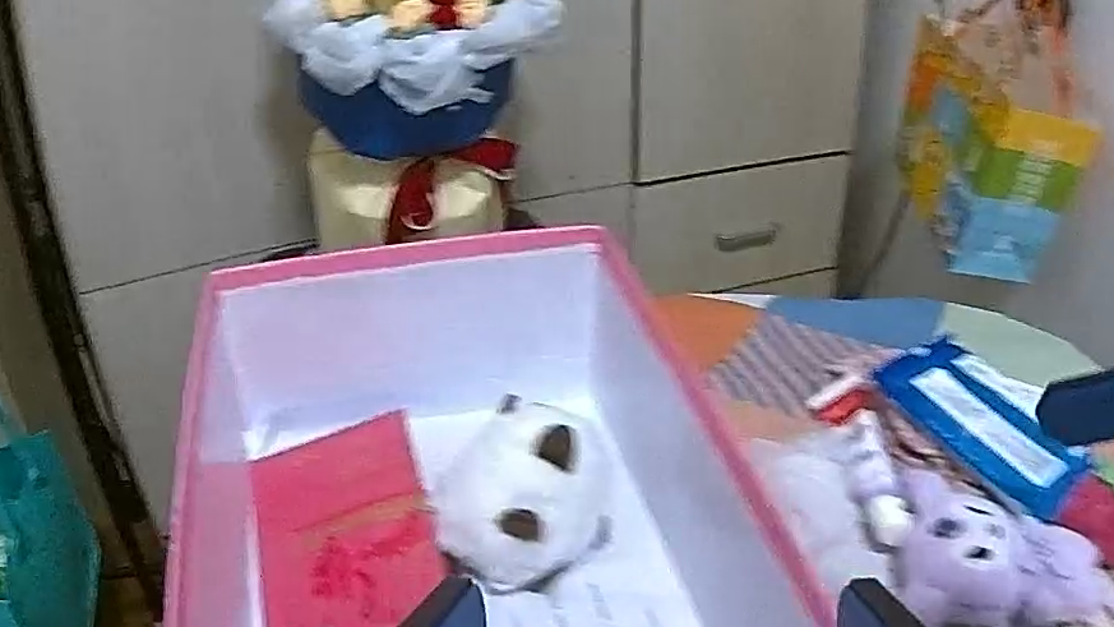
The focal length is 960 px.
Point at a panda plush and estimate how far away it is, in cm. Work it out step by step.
Location: (523, 494)
Edge pixels: (467, 446), (591, 550)
Apparent span = √((591 - 467)² + (550 - 446)²) = 162 px
Real span ≈ 7.1 cm
Distance from the camera = focal length × real span / apparent span = 960 × 7.1 / 162 = 42.1 cm
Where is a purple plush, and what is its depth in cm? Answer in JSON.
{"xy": [976, 565], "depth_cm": 40.6}
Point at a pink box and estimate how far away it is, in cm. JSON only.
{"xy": [310, 345], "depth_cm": 47.0}
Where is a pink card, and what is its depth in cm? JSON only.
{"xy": [346, 530], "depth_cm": 42.5}
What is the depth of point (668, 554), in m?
0.440
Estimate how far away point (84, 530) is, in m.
1.010
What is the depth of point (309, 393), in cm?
48.6
